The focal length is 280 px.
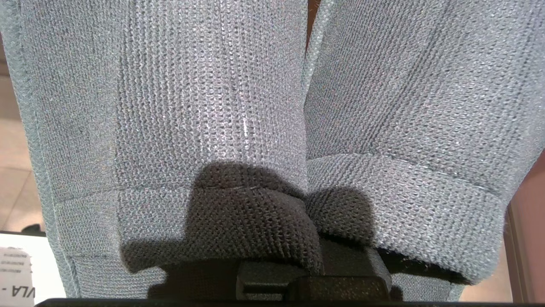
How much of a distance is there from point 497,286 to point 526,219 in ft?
0.563

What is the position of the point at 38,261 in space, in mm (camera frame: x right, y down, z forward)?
(-322, 148, 371)

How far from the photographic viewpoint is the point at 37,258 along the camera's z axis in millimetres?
372

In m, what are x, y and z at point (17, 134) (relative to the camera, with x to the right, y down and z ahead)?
(-0.655, -0.049, 0.695)

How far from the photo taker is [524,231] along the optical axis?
641 millimetres

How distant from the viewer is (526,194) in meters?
0.653

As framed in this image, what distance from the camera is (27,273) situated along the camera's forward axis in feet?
1.205

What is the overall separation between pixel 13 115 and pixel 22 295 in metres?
0.575

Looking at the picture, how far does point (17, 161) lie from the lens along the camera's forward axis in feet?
2.191

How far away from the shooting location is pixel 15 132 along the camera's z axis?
2.282 ft

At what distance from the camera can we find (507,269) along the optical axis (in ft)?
2.127

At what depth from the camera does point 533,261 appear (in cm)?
61.2

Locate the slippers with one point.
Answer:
(205,106)
